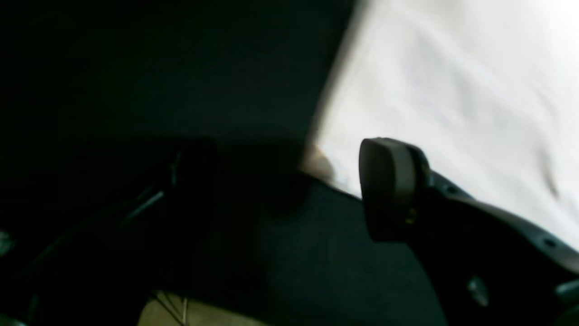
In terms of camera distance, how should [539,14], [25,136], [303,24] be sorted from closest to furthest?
[25,136]
[303,24]
[539,14]

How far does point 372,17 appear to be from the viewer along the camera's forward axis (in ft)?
0.492

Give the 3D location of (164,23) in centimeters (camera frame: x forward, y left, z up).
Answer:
(11.9, 6.3, 6.9)

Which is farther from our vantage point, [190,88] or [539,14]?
[539,14]

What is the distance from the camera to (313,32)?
0.460 ft

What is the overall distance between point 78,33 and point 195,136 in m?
0.068

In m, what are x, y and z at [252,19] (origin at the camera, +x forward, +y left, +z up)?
(0.132, 0.023, 0.079)

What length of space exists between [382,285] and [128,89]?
0.159m

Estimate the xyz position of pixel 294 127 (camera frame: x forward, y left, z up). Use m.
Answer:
(0.129, 0.000, 0.020)

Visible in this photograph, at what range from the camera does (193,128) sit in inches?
4.59

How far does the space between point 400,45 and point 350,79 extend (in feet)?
0.142

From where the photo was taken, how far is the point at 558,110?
0.621 ft

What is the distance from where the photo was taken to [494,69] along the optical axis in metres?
0.173

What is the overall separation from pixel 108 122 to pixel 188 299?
85mm

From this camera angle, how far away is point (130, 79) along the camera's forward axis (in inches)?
4.39

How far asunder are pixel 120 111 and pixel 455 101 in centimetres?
18.9

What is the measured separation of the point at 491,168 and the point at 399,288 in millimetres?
100

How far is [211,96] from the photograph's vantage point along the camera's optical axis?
0.121 meters

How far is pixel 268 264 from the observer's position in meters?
0.118

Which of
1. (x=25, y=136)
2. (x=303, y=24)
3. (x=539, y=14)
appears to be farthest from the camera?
(x=539, y=14)

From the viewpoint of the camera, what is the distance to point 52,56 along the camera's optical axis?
104mm
